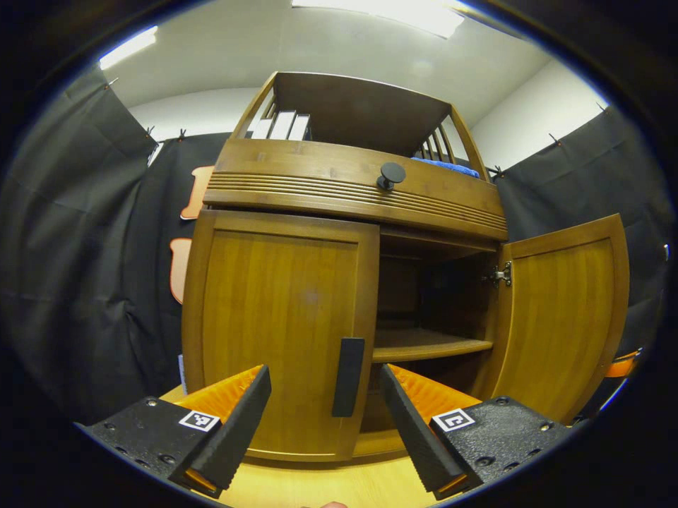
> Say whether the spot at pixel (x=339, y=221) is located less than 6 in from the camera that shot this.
No
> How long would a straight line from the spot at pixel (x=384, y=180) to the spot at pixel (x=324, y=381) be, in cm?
Roughly 35.3 cm
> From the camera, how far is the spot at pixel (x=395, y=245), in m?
Roughly 0.404 m
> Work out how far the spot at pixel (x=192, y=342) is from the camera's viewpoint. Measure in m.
Roughly 0.254 m
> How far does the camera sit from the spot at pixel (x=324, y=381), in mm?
Roughly 282 mm
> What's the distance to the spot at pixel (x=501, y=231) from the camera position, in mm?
Roughly 350 mm
